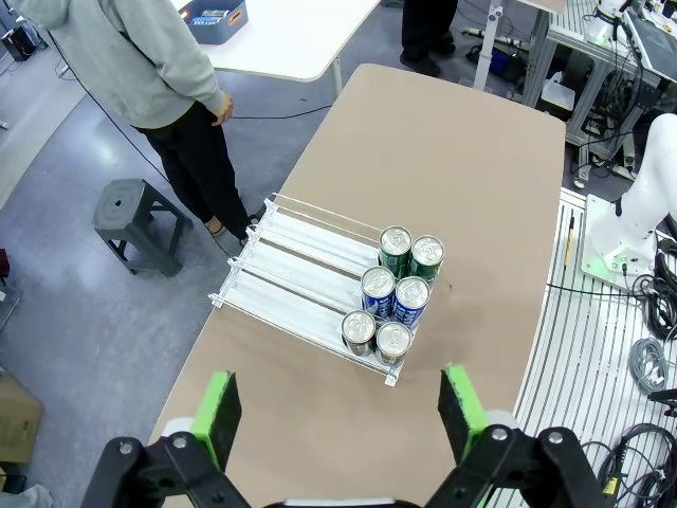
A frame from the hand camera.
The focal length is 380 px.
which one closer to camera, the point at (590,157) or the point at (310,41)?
Between the point at (310,41) and the point at (590,157), the nearer to the camera turns out to be the point at (310,41).
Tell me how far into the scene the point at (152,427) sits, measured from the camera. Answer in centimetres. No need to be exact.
The distance between the lens and the point at (152,427) is 144 cm.
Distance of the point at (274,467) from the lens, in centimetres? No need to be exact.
The distance from the camera to the point at (274,467) comes out to 59 cm.
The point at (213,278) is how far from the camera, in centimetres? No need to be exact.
Measured from the camera, the point at (213,278) is 174 cm away.
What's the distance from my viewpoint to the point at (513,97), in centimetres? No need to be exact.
Judging by eye, the point at (513,97) is 206 cm from the camera.
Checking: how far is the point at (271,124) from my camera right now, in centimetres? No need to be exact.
Relative to the camera, the point at (271,124) sits at a depth of 217 cm.
